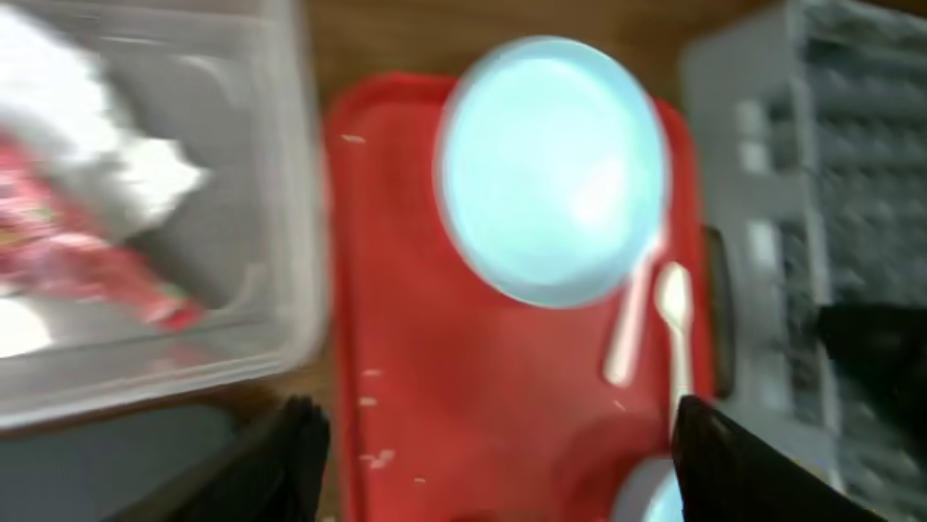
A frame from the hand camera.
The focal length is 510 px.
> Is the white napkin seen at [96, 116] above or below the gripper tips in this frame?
above
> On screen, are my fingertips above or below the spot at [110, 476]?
above
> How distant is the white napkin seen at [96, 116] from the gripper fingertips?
258 mm
